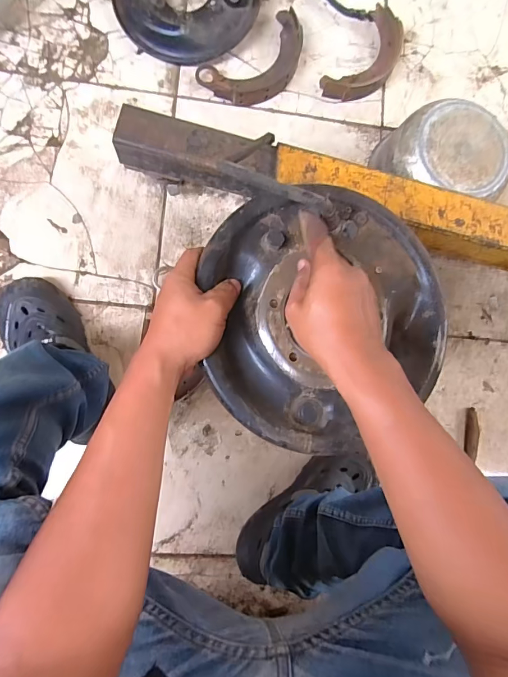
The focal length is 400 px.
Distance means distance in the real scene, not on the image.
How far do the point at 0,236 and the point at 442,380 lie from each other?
0.83m

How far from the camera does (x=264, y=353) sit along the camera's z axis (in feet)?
1.30

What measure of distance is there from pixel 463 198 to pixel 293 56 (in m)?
0.42

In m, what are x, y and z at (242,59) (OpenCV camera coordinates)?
(-0.021, -0.528, 0.743)

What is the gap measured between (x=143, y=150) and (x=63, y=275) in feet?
0.85

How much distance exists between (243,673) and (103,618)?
15.6 centimetres

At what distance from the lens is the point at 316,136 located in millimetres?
751

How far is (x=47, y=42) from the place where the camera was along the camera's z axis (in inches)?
27.69

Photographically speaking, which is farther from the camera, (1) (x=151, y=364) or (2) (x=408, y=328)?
(2) (x=408, y=328)

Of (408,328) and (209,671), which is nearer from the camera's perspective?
(209,671)

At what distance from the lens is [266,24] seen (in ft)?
2.42

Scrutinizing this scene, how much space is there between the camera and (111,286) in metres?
0.68

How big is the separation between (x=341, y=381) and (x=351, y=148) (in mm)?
623

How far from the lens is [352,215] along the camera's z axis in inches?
16.42

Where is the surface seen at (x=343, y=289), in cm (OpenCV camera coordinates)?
(7.1, -3.9, 31.4)

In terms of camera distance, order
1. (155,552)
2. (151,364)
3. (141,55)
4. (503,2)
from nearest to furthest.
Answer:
(151,364) → (155,552) → (141,55) → (503,2)

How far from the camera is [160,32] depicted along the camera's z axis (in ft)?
2.30

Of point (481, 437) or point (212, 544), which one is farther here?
point (481, 437)

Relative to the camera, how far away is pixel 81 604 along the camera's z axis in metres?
0.23

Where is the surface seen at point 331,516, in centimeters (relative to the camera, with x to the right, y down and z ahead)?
(9.9, 22.7, 50.8)

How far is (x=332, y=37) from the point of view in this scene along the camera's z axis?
2.537 ft

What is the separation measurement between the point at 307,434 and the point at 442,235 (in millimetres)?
399

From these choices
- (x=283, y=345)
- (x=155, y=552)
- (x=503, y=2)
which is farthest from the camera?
(x=503, y=2)
